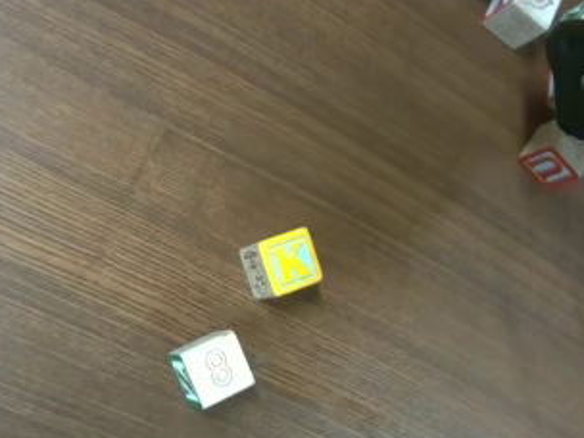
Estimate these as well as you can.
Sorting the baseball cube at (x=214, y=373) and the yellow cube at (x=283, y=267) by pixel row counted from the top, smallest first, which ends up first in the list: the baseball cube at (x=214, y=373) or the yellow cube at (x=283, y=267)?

the yellow cube

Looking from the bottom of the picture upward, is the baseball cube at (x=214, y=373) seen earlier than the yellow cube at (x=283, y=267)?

yes

